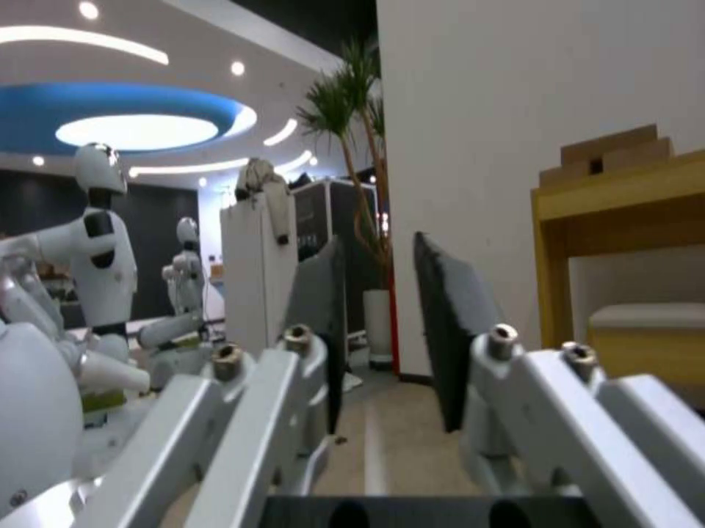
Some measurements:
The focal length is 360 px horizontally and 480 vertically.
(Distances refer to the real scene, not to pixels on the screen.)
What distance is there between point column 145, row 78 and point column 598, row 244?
roughly 5.50 m

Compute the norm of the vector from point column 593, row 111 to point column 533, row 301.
Estimated: 0.71 m.

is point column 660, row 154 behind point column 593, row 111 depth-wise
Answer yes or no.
no

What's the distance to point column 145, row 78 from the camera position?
Around 4.90 m.

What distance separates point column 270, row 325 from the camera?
The camera is 2.22 m from point column 270, row 325.

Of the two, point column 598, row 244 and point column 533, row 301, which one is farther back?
My answer is point column 533, row 301.

